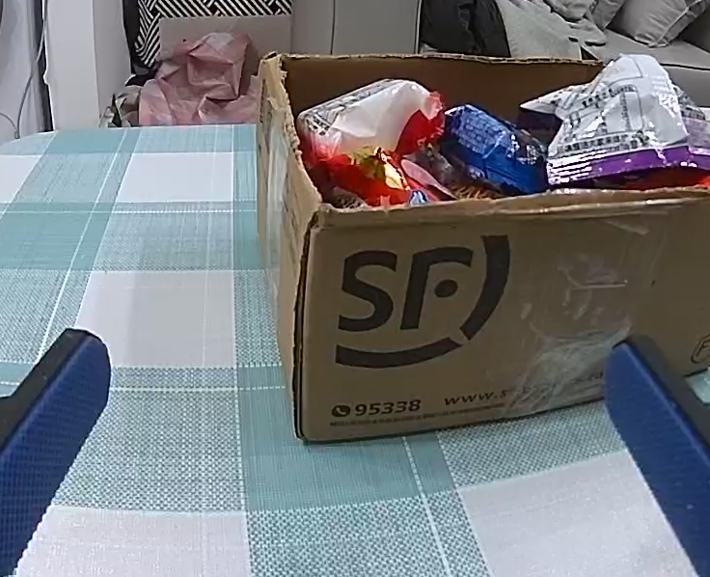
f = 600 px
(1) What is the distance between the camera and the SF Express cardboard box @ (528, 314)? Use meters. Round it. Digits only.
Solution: 0.26
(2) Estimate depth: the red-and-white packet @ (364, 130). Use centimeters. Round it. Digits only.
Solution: 28
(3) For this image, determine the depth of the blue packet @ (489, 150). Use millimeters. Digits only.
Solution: 284
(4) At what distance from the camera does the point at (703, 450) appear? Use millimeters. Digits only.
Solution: 80
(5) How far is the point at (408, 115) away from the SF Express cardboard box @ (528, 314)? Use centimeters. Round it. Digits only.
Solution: 11
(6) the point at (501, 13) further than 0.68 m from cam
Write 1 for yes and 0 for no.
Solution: 1
